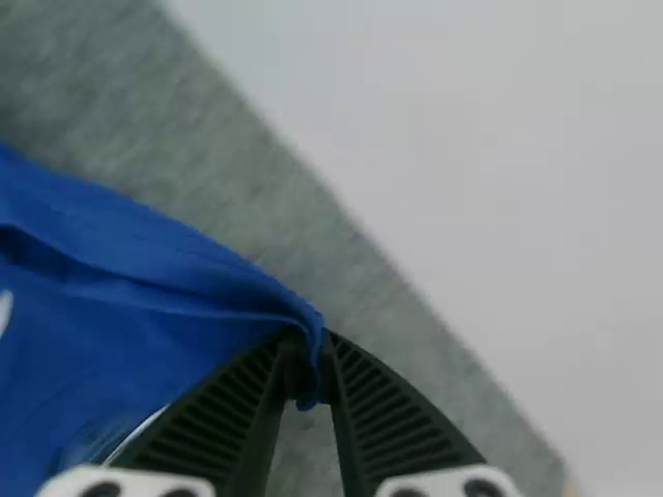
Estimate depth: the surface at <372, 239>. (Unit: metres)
Close to 0.376 meters.

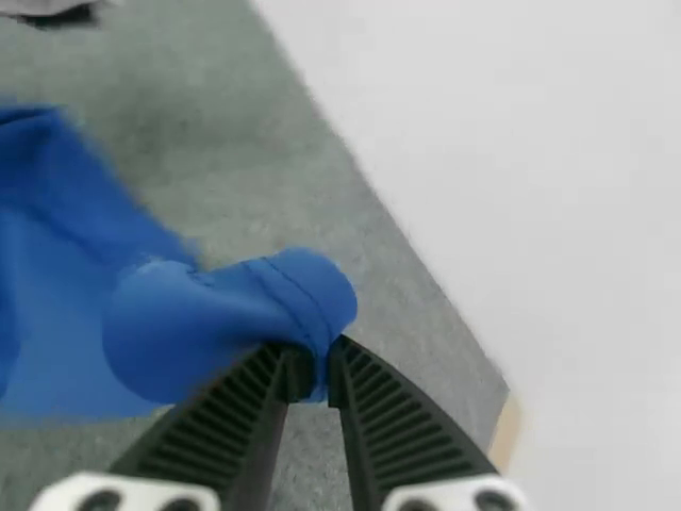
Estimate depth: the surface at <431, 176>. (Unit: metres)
Close to 0.506 meters.

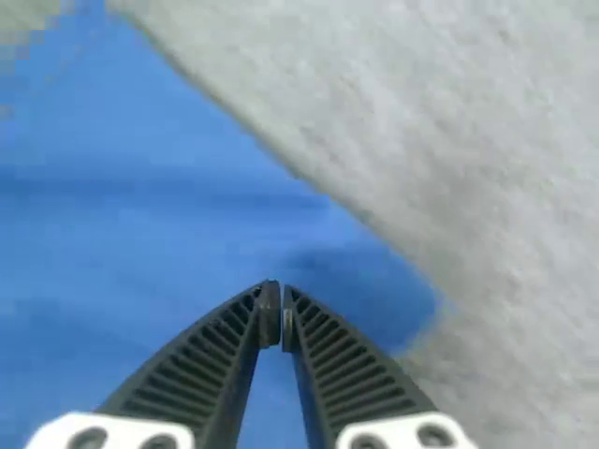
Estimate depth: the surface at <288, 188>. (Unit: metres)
Close to 0.187 meters.

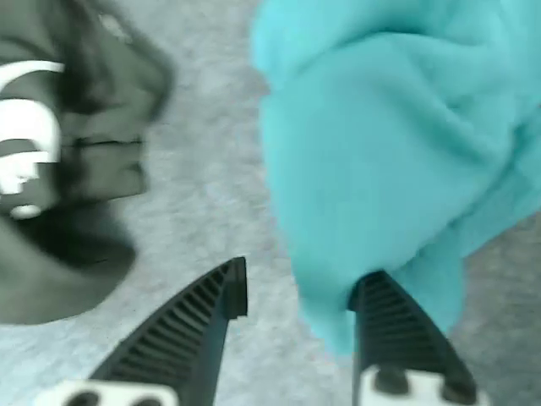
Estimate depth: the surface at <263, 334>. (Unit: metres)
Close to 0.223 meters.

